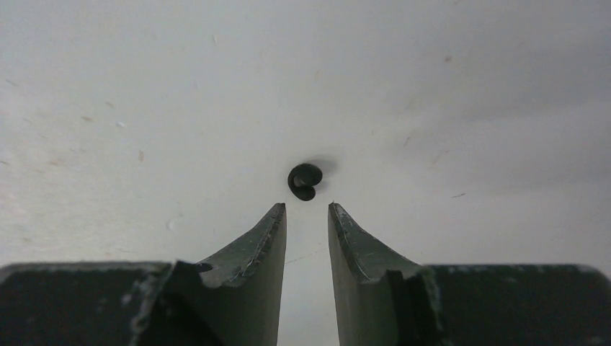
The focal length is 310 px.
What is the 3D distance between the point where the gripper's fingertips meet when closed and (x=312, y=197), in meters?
0.07

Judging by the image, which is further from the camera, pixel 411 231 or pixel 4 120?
pixel 411 231

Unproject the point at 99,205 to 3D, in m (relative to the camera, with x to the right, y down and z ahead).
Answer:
(-0.146, 0.022, 0.215)

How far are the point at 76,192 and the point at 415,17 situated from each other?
0.821ft

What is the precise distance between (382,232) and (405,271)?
0.18 meters

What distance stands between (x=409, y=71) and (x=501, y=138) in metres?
0.09

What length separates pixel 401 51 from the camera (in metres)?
0.20

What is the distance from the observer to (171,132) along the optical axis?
201 mm

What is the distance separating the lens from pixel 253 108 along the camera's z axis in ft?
0.66

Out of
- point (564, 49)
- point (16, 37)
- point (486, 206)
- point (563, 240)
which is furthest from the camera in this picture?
point (563, 240)

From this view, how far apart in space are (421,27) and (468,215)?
151mm

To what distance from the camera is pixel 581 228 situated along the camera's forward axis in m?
0.27

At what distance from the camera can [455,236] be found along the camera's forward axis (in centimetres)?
25.8

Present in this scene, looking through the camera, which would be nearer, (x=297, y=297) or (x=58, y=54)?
(x=58, y=54)

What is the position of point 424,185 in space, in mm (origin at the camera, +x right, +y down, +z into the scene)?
(89, 9, 236)

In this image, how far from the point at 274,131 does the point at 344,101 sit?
0.167 feet

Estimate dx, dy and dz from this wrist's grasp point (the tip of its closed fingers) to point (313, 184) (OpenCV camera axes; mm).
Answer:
(4, -10, 69)

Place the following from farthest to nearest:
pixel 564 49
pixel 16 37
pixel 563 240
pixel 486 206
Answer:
pixel 563 240 > pixel 486 206 > pixel 564 49 > pixel 16 37

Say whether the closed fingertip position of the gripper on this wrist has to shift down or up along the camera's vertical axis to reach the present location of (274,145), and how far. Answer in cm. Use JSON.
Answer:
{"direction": "up", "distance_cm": 3.7}

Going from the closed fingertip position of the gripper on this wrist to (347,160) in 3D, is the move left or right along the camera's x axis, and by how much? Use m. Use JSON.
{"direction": "right", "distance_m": 0.029}

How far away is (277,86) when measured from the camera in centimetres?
19.7

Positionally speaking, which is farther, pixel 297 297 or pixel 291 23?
pixel 297 297

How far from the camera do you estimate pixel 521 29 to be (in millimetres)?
200

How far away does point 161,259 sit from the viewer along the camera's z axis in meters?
0.24

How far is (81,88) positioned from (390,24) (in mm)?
192

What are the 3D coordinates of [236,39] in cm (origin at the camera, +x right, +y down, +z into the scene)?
(-4.3, -8.1, 18.4)

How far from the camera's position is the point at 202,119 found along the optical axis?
0.20 meters
